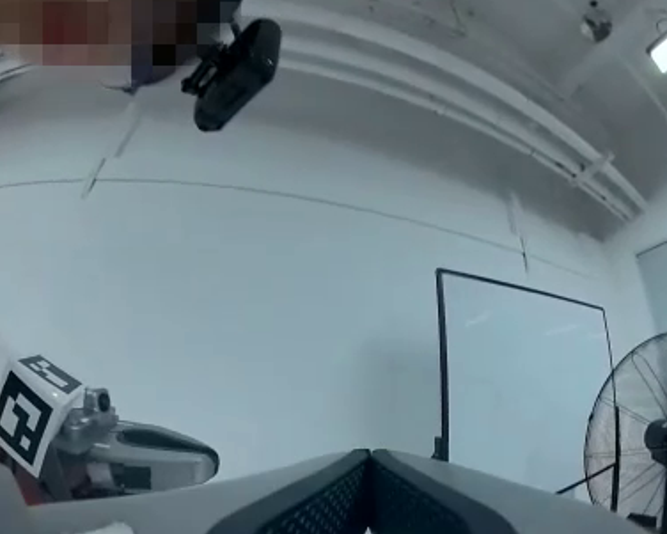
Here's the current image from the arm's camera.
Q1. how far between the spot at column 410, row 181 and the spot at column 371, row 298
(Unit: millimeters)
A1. roughly 793 mm

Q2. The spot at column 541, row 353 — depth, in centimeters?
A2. roughly 84.3 cm

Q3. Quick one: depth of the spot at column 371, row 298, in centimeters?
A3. roughly 114.2 cm

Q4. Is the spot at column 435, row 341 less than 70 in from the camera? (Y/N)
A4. Y

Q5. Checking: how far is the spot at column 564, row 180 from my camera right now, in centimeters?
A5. roughly 214.6 cm

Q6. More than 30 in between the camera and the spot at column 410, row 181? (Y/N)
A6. Y

